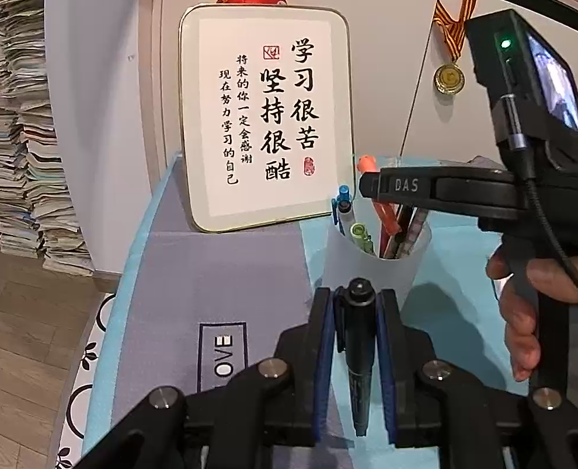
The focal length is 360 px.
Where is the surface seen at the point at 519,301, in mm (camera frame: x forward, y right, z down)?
(143, 108, 34)

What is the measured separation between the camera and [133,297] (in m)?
0.30

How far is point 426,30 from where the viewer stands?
568 millimetres

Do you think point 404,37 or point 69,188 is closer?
point 404,37

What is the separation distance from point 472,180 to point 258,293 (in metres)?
0.23

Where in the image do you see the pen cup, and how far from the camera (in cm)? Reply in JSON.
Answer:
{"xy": [377, 264], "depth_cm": 23.3}

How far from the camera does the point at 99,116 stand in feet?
2.06

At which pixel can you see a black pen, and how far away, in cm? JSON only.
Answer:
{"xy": [359, 354], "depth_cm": 12.3}

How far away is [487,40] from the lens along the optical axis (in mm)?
126

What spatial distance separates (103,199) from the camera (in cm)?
75.6

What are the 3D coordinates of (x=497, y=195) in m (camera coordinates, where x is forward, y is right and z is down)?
(0.117, 0.078, -0.014)

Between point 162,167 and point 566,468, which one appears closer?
point 566,468

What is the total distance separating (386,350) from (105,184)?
0.79m

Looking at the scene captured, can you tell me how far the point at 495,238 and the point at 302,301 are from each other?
0.877 feet

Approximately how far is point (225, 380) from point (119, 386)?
8.6 centimetres

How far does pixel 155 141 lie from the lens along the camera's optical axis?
2.339ft

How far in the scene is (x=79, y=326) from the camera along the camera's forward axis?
2.816 ft

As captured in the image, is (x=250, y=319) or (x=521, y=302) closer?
(x=521, y=302)

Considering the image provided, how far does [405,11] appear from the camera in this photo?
54.8 cm
